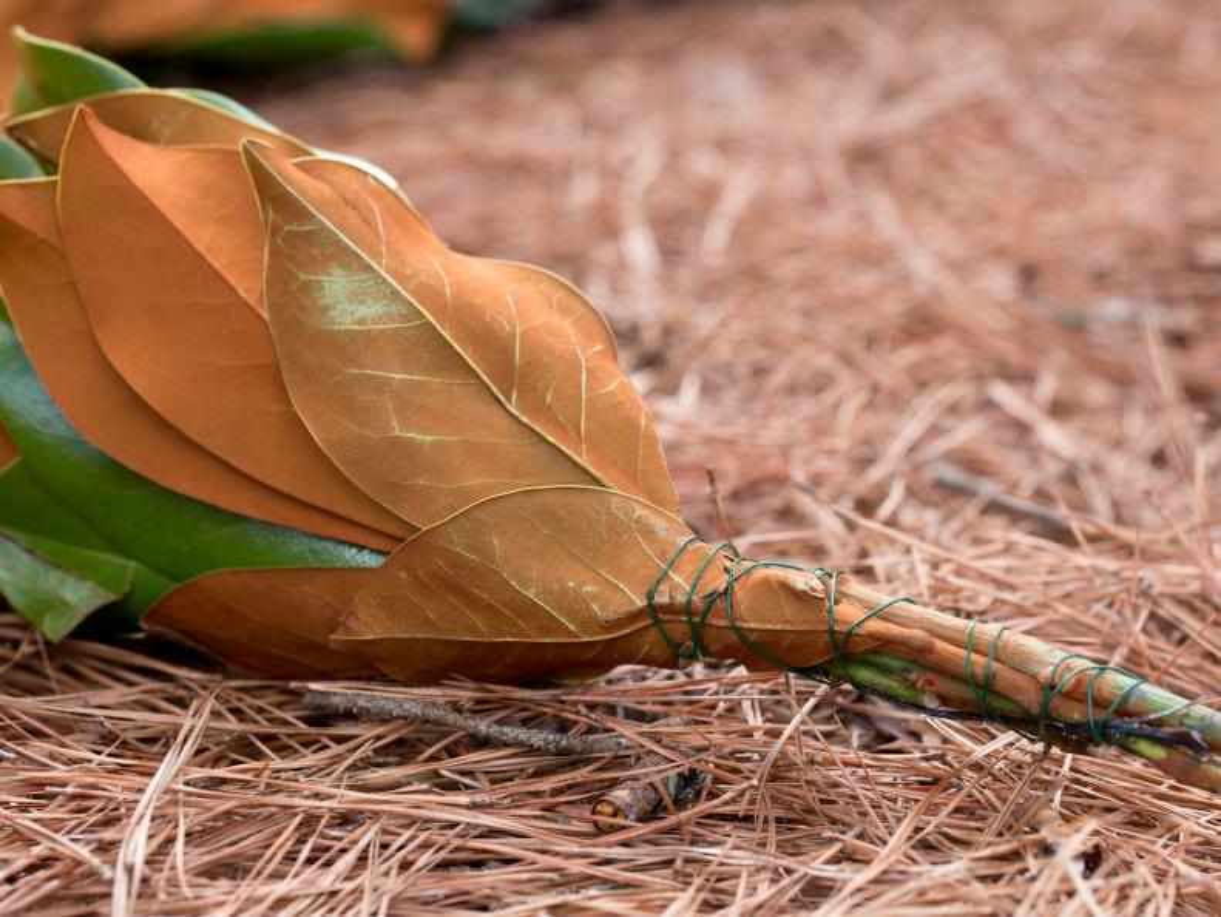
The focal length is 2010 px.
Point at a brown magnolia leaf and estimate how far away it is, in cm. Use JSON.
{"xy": [568, 595], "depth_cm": 51.1}
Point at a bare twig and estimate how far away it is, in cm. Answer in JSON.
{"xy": [459, 721], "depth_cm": 52.7}
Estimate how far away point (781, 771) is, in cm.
51.5
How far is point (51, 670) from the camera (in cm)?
56.3
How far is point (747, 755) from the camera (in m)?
0.523
